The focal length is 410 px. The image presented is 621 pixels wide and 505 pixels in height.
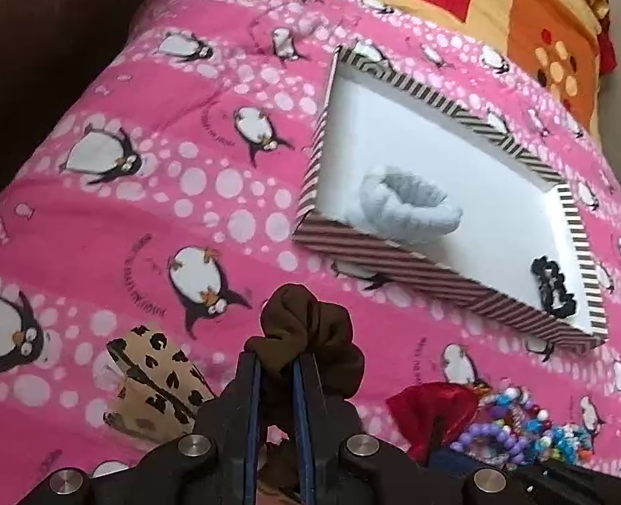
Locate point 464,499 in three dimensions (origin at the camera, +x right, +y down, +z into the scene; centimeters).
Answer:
(3.0, 4.6, 6.5)

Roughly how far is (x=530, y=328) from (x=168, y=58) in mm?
383

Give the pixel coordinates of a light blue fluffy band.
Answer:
[405,202]

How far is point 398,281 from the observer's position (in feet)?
0.975

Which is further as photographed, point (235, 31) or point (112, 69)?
point (235, 31)

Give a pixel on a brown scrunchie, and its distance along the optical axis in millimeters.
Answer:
[312, 333], 125 millimeters

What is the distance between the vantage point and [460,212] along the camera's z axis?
0.289 metres

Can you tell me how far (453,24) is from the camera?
538 millimetres

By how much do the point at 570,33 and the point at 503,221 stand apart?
54.5 cm

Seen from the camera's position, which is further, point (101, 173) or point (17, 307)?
point (101, 173)

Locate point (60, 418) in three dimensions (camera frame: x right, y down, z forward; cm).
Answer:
(-12.0, 8.0, 16.3)

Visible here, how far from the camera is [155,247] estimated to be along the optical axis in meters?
0.233

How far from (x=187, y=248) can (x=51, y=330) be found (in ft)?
0.312

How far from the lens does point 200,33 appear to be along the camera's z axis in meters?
0.341

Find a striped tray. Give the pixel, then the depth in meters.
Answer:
(413,270), 0.277 meters

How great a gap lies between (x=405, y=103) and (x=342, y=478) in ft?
1.356

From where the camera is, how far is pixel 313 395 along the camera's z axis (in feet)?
0.318

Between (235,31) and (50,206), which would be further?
(235,31)

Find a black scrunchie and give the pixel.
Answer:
(554, 286)

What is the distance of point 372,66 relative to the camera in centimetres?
38.9

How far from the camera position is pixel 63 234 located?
0.210m

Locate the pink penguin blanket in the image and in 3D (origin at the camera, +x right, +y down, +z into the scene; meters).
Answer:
[157,205], at (-0.094, -0.030, 0.243)
